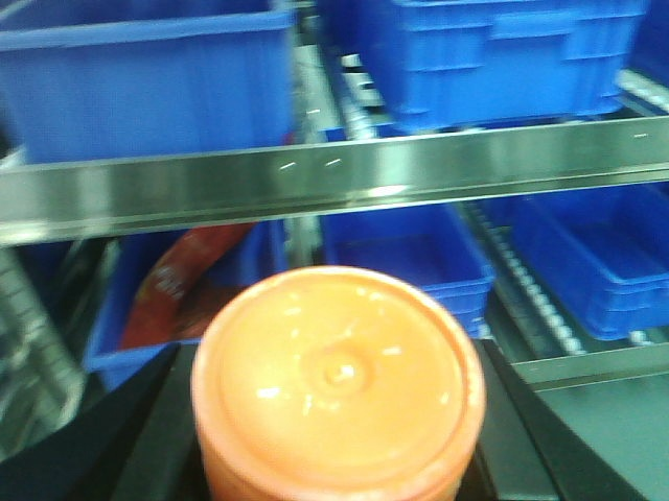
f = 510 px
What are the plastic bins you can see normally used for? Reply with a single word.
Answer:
Storage
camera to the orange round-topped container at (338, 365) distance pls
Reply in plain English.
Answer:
Seen from the camera, the orange round-topped container at (338, 365) lies at a depth of 86 mm.
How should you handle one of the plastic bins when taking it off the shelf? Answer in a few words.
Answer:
Grip it firmly and keep it level.
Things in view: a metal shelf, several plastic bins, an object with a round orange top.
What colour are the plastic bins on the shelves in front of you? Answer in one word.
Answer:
Blue
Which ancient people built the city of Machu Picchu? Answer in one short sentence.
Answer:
The Inca built Machu Picchu.
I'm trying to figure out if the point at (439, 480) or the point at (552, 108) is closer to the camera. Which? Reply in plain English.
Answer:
Between the point at (552, 108) and the point at (439, 480), the nearer to the camera turns out to be the point at (439, 480).
